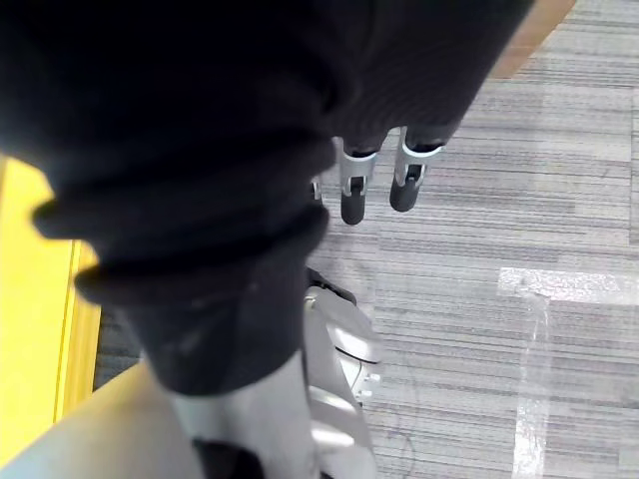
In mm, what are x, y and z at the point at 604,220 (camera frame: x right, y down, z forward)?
(567, -66, 590)

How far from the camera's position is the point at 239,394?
75mm

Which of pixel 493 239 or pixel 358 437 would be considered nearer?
pixel 358 437

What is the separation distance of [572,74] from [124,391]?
2.899 ft

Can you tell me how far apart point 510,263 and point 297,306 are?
2.144 ft

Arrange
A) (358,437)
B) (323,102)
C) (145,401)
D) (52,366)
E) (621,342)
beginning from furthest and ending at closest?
(621,342) > (52,366) > (358,437) > (145,401) > (323,102)

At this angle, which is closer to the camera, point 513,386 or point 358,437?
point 358,437

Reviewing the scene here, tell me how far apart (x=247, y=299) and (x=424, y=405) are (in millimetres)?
649

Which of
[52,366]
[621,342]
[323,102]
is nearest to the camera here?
[323,102]

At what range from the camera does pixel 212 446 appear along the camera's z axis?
80mm

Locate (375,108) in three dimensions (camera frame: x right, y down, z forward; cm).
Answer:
(2.0, -4.1, 8.9)

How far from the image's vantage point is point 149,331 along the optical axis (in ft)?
0.211

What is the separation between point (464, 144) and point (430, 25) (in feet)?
2.172

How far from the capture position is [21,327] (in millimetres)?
455

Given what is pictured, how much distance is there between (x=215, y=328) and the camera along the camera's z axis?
0.218ft

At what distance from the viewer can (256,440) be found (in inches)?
3.27

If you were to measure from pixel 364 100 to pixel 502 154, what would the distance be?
0.674m

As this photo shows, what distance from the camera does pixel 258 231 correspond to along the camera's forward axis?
0.064m

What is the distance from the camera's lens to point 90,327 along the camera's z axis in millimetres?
462

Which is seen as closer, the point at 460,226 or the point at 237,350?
the point at 237,350

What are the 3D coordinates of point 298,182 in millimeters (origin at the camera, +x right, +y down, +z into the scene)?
(-1, -15, 66)

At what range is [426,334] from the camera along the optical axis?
0.606 m

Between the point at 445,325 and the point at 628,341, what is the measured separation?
32.8cm
